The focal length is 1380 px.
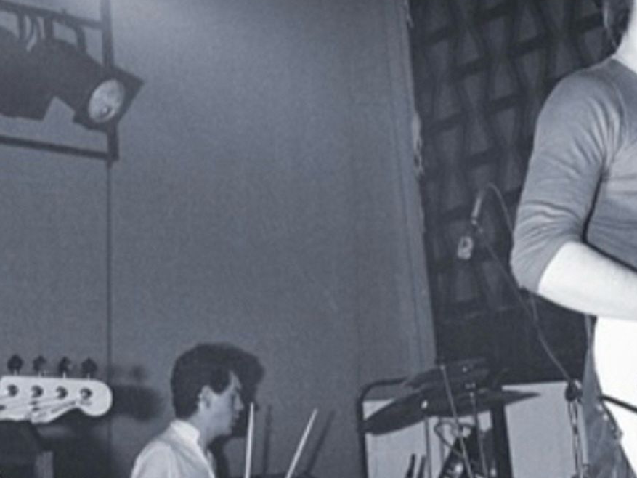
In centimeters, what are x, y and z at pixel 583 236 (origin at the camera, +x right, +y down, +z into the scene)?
(42, 0, 219)

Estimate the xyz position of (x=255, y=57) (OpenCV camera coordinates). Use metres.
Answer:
(-0.29, -0.82, 6.24)

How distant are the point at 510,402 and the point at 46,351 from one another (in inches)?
69.1

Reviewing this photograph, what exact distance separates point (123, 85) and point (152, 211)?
583mm

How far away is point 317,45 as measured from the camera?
256 inches

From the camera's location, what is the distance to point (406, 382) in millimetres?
4836

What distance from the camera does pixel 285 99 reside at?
632 cm

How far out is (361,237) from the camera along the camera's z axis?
641cm

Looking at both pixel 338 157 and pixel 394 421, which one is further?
pixel 338 157

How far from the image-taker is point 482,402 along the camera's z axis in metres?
4.85

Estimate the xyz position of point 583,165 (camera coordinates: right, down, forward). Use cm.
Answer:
(42, -11, 216)

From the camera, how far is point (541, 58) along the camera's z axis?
5.88m

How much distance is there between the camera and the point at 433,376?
15.1 ft

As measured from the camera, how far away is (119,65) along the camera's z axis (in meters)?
5.69

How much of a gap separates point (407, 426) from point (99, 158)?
1.66 meters

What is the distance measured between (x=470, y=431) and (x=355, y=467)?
0.96 meters

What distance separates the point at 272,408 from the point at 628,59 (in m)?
3.75

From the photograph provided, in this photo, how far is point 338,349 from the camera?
6.21 metres

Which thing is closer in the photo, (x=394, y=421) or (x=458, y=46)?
(x=394, y=421)

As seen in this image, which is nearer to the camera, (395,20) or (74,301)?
(74,301)

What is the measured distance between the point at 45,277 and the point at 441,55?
2167 millimetres
